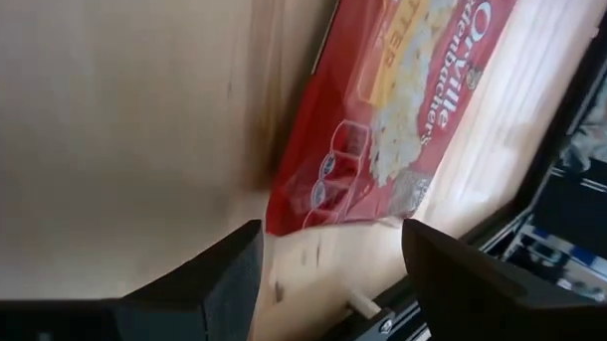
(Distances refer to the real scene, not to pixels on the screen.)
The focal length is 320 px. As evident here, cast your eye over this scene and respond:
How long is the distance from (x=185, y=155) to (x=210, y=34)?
0.032m

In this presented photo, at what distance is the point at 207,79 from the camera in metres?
0.083

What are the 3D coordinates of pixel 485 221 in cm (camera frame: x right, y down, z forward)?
(19.7, 5.5, 34.4)

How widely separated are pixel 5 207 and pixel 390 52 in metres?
0.105

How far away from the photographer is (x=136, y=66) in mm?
71

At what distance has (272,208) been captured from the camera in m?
0.109

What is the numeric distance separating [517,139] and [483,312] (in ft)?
0.982

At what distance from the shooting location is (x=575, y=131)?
1.147 ft

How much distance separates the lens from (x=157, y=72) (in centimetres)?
7.5

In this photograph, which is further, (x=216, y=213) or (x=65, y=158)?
(x=216, y=213)

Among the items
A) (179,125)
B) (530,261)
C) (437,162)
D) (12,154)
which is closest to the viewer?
(12,154)

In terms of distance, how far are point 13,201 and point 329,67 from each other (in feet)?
0.266

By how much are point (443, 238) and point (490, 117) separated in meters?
0.183

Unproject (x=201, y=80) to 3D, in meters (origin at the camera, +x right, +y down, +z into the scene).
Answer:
(-0.026, -0.023, 0.082)

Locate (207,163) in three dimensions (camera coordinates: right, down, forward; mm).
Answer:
(-28, -2, 93)

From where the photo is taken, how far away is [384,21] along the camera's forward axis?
0.094 metres

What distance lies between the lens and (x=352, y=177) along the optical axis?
0.114m

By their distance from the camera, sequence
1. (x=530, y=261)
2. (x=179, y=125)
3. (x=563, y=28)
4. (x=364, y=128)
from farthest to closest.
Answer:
(x=530, y=261)
(x=563, y=28)
(x=364, y=128)
(x=179, y=125)

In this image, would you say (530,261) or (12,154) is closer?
(12,154)

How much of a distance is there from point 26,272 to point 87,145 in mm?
33

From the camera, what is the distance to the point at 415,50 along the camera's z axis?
109 millimetres

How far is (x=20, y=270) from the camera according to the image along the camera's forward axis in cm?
7.2

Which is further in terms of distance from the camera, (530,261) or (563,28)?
(530,261)
